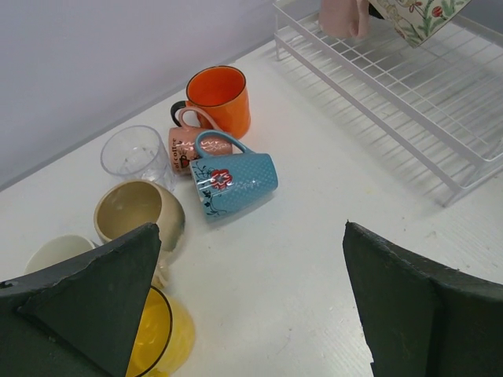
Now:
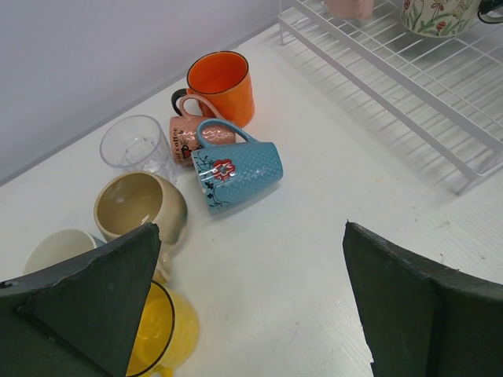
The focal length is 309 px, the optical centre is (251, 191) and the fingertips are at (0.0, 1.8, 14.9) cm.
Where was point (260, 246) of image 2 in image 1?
[255, 253]
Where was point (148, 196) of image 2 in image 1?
[147, 204]
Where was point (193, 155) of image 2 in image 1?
[192, 165]
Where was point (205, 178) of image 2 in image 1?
[203, 187]
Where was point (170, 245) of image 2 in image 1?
[168, 252]
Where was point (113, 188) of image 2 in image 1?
[113, 195]
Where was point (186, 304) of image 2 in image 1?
[182, 310]
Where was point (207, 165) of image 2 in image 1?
[205, 174]
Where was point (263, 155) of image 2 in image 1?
[259, 166]
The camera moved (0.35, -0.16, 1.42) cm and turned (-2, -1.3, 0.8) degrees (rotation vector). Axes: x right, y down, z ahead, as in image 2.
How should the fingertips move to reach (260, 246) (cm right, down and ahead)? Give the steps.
Match in image 1: (255, 253)
Lens distortion: small
With the camera's turn undone = (255, 253) rotated by (2, 1.3, -0.8) degrees = (263, 242)
Disparity in y = 242 − 246 = -4 px, too small to triangulate
Depth ≈ 39.0 cm
Right of the camera = (x − centre x) × depth ÷ focal length = (260 − 251) × 39.0 ÷ 309 = 1.1 cm
Down from the camera = (y − centre y) × depth ÷ focal length = (246 − 191) × 39.0 ÷ 309 = 6.9 cm
From the fingertips = (right, down, depth) − fingertips = (1.1, 6.9, 39.0) − (0.0, 1.8, 14.9) = (1.1, 5.1, 24.1) cm
Would closing now pinch that exact spot? no
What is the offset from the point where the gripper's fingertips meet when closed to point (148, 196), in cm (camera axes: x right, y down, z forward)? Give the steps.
Match in image 1: (147, 204)
Lens distortion: small
With the camera's turn undone = (147, 204) rotated by (2, 1.3, -0.8) degrees = (155, 195)
Disparity in x = 155 − 148 = 7 px, too small to triangulate
Depth ≈ 38.4 cm
Right of the camera = (x − centre x) × depth ÷ focal length = (148 − 251) × 38.4 ÷ 309 = -12.8 cm
Down from the camera = (y − centre y) × depth ÷ focal length = (196 − 191) × 38.4 ÷ 309 = 0.6 cm
From the fingertips = (right, down, depth) − fingertips = (-12.8, 0.6, 38.4) − (0.0, 1.8, 14.9) = (-12.8, -1.2, 23.5) cm
Would closing now pinch that exact spot? no
